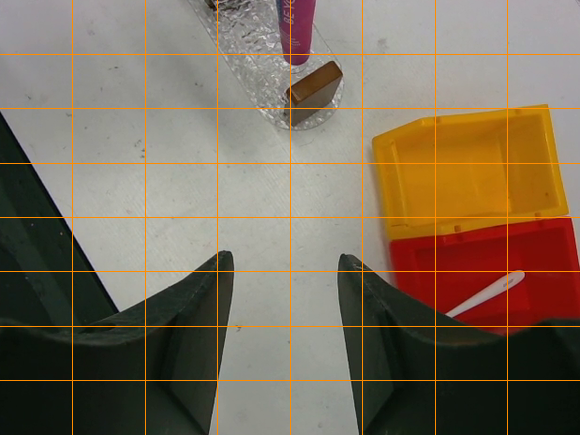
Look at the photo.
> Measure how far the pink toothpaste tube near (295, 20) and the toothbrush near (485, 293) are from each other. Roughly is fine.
approx. 35 centimeters
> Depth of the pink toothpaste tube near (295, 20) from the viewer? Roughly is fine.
approx. 31 centimeters
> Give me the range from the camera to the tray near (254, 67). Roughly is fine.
approx. 45 centimeters
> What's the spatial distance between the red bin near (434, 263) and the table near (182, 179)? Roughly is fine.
approx. 32 centimeters
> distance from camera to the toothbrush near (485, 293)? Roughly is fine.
approx. 42 centimeters
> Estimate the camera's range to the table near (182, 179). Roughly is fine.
approx. 44 centimeters
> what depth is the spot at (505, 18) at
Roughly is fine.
approx. 47 centimeters
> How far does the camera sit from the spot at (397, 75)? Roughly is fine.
approx. 46 centimeters
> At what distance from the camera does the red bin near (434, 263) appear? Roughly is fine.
approx. 44 centimeters
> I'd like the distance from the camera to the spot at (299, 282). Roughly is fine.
approx. 44 centimeters
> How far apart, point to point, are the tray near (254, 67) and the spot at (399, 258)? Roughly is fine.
approx. 28 centimeters
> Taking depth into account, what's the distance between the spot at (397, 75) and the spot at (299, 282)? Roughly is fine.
approx. 28 centimeters
